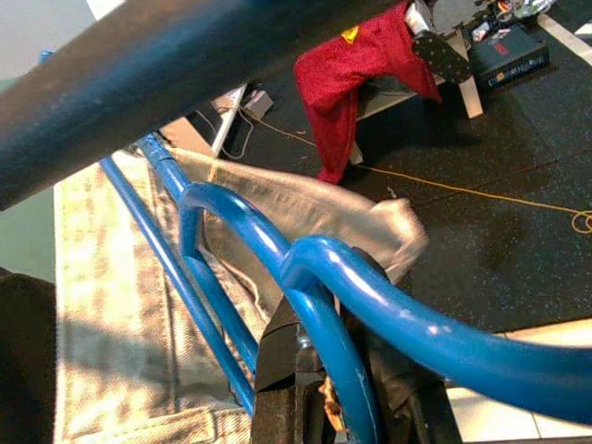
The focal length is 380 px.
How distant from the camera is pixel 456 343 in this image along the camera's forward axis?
61 millimetres

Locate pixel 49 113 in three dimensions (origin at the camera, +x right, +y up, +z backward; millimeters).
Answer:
(-43, 18, -65)

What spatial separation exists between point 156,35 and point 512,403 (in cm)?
8.6

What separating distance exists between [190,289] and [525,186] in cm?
112.6

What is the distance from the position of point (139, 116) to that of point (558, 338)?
96.4cm

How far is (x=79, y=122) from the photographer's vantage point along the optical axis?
67 millimetres

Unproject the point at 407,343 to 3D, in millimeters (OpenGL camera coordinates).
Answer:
(18, -20, -58)

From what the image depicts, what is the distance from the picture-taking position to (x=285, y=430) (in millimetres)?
65

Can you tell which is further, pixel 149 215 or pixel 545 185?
pixel 545 185

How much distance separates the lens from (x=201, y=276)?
141 mm

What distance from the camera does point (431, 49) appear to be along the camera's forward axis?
91.7 centimetres

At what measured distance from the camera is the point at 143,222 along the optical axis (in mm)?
150

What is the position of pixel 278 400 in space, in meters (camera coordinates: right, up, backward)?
(-0.003, -0.033, -0.067)

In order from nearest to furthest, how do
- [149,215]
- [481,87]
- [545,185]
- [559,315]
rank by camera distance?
[149,215] < [559,315] < [545,185] < [481,87]

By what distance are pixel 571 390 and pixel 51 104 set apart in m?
0.100

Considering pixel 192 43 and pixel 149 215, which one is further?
pixel 149 215

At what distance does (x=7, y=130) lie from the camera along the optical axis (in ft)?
0.228

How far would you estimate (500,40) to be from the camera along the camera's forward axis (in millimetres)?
1397

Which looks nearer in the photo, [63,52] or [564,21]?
[63,52]

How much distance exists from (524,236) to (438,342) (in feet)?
3.430

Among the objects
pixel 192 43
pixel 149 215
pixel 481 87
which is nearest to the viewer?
pixel 192 43

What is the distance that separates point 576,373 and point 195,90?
8.5 cm

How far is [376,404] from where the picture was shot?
0.205ft
